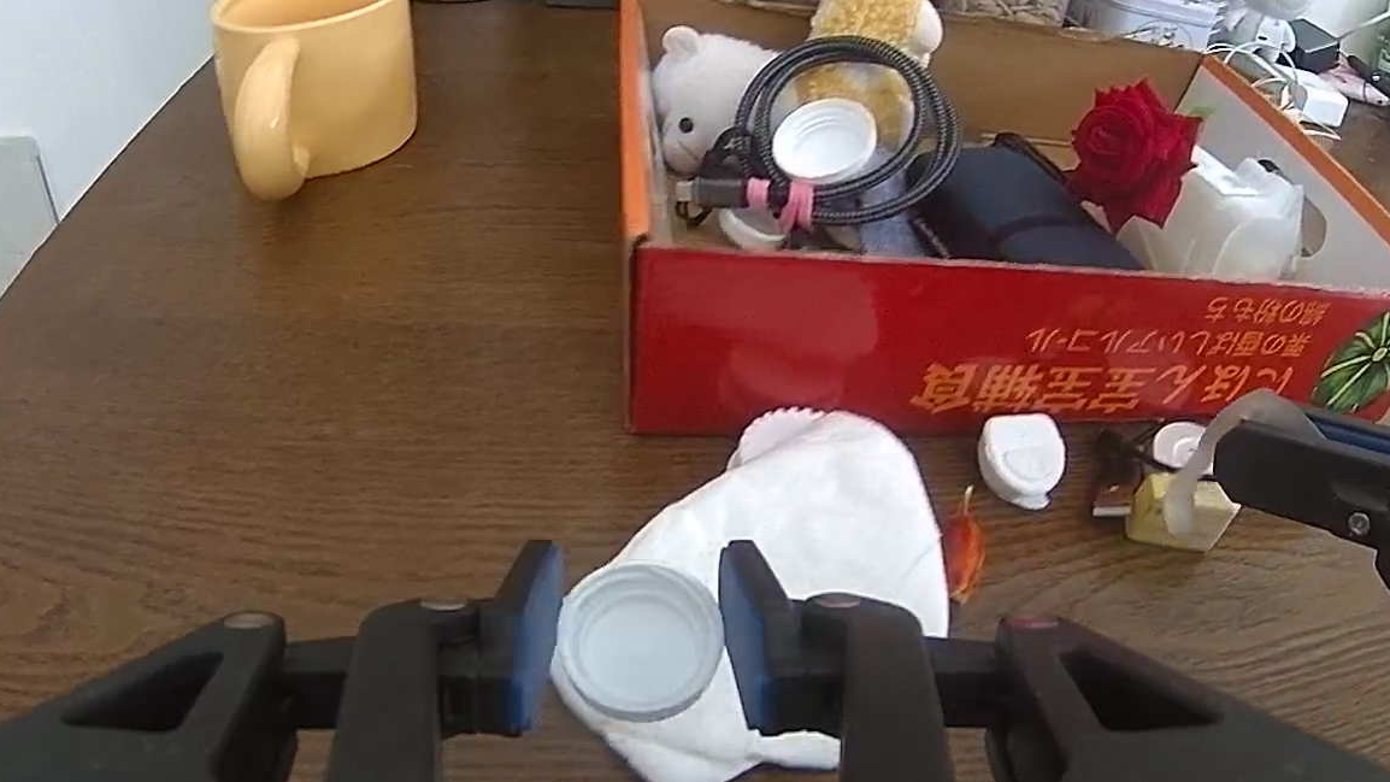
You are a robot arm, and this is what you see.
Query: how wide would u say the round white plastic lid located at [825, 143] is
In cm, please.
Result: 4.3 cm
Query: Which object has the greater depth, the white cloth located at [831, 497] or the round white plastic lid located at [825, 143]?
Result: The round white plastic lid
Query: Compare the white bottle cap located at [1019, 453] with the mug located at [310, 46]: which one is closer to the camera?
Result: The white bottle cap
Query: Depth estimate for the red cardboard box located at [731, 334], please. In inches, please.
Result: 9.8 in
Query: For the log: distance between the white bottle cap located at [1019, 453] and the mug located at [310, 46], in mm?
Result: 317 mm
